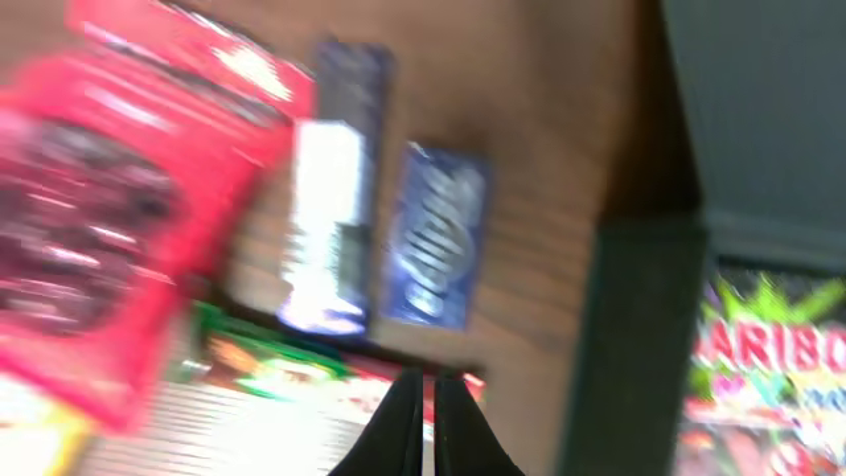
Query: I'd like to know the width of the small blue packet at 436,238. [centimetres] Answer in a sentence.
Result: To fit around the small blue packet at 436,238, the fingers should spread 4.0 centimetres.
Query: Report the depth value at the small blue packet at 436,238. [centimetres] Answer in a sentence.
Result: Seen from the camera, the small blue packet at 436,238 lies at a depth of 18.9 centimetres.
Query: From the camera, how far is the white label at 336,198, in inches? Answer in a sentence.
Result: In camera coordinates, the white label at 336,198 has a depth of 7.4 inches.
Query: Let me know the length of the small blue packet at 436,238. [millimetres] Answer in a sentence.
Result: The true length of the small blue packet at 436,238, not its pixel size, is 78 millimetres.
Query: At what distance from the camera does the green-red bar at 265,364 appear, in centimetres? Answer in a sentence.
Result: The distance between the lens and the green-red bar at 265,364 is 18.8 centimetres.
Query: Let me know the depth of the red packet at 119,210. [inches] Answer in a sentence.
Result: The range from the camera to the red packet at 119,210 is 6.3 inches.
